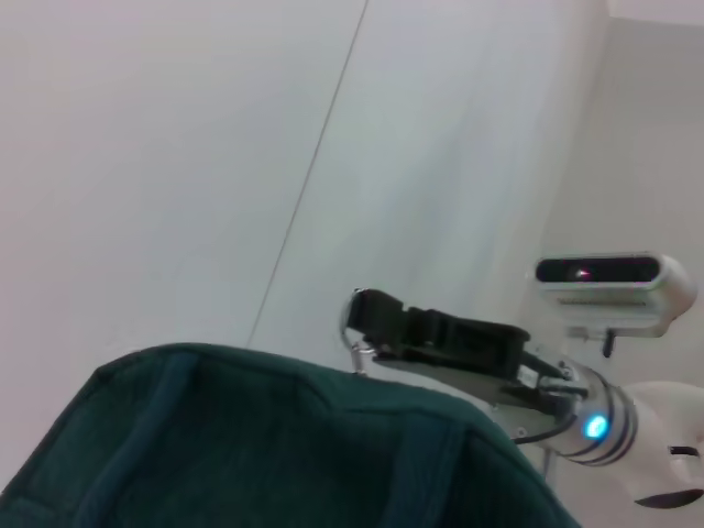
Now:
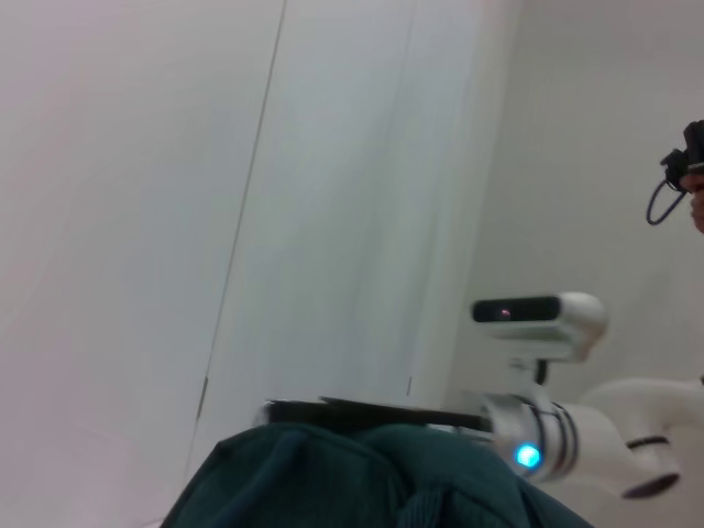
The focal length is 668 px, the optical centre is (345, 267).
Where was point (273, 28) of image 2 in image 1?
[352, 24]
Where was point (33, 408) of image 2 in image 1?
[69, 359]
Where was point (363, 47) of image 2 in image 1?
[439, 59]
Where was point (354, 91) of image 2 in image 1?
[425, 102]
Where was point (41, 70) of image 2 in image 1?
[123, 26]
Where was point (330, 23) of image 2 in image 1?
[409, 30]
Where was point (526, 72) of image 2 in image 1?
[601, 112]
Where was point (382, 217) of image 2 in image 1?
[437, 234]
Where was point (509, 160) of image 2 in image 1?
[574, 199]
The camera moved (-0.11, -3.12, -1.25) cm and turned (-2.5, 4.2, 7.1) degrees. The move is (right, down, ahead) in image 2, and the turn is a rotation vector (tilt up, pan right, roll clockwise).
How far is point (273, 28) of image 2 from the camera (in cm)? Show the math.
Same point in image 1: (352, 24)
Lens distortion: small
Without the rotation = (352, 24) rotated by (2.5, -4.2, -7.1) degrees = (270, -6)
Shift in y = -6 - 28 = -34 px
Pixels from centre = -6 - 267 = -273 px
Depth = (focal length × move down - pixels from centre × move ahead) / shift = (668 × (-3.12) - (-273) × (-1.25)) / (-34) = (-2084.16 - 341.25) / (-34) = -2425.41 / (-34) = 71.3 cm
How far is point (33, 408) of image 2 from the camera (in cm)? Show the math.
Same point in image 1: (69, 359)
Lens distortion: small
Without the rotation = (69, 359) rotated by (2.5, -4.2, -7.1) degrees = (24, 369)
Shift in y = 369 - 408 = -39 px
Pixels from centre = 369 - 267 = 102 px
Depth = (focal length × move down - pixels from centre × move ahead) / shift = (668 × (-3.12) - 102 × (-1.25)) / (-39) = (-2084.16 - (-127.5)) / (-39) = -1956.66 / (-39) = 50.2 cm
